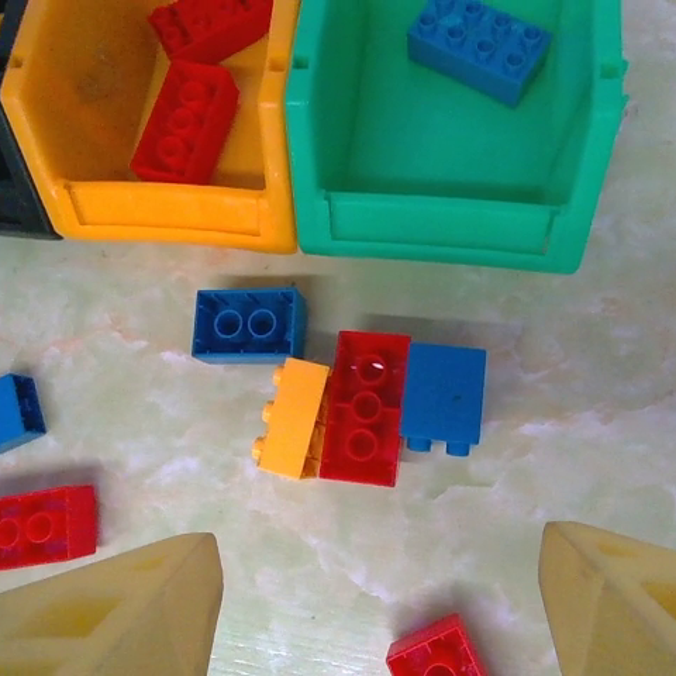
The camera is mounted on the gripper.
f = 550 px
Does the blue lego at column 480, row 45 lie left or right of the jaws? right
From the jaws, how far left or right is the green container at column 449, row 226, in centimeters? right by 3.2 cm
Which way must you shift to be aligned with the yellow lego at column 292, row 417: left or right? left
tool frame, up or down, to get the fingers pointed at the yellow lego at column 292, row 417 down
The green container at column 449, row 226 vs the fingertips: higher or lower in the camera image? higher
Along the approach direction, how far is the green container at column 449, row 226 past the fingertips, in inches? 6.2 in
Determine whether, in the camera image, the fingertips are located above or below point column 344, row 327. below
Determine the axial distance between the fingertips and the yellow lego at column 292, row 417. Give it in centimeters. 12.4 cm
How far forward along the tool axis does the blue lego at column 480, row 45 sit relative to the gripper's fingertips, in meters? 0.230 m
